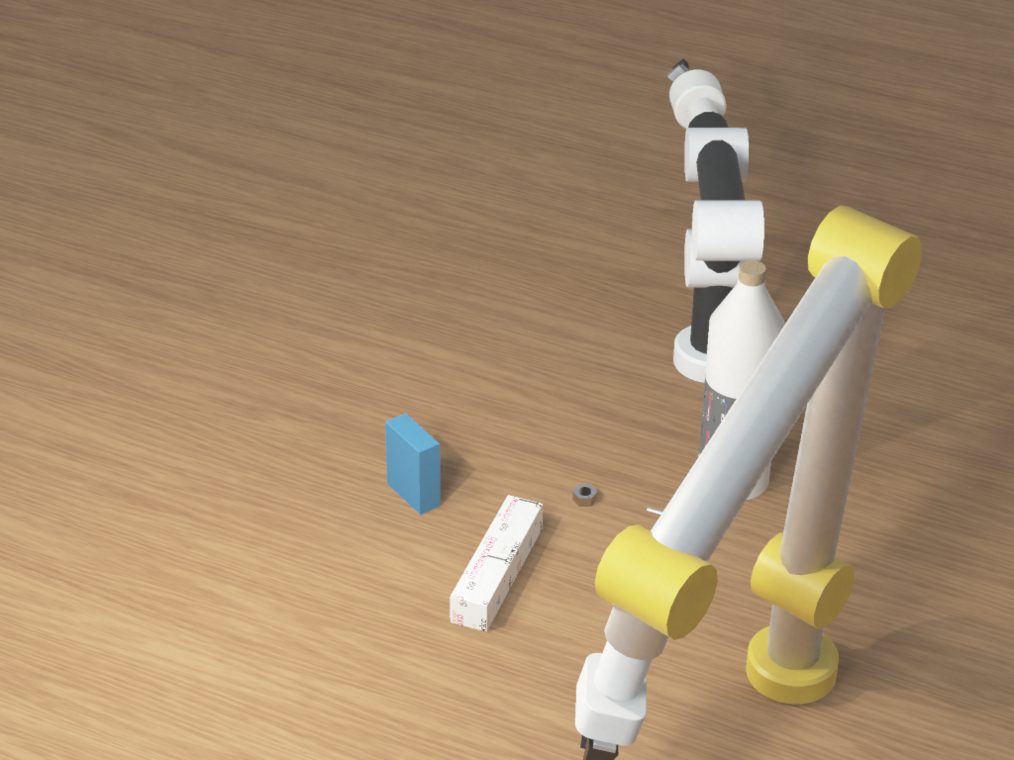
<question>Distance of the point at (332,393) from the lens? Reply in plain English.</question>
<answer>Judging by eye, the point at (332,393) is 2.83 m from the camera.</answer>
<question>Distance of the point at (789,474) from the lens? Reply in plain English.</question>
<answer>Judging by eye, the point at (789,474) is 2.71 m from the camera.</answer>
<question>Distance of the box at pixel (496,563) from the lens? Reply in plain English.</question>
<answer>Judging by eye, the box at pixel (496,563) is 2.51 m from the camera.</answer>
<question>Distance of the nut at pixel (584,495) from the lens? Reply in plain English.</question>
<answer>Judging by eye, the nut at pixel (584,495) is 2.67 m from the camera.</answer>
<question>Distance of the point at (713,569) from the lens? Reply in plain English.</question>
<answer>Judging by eye, the point at (713,569) is 1.97 m from the camera.</answer>
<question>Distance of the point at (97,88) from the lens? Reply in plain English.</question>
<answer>Judging by eye, the point at (97,88) is 3.45 m from the camera.</answer>
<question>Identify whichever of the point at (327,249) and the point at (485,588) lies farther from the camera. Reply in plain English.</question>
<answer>For the point at (327,249) versus the point at (485,588), the deeper object is the point at (327,249).</answer>
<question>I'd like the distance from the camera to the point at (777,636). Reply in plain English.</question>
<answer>The picture puts the point at (777,636) at a depth of 2.37 m.</answer>
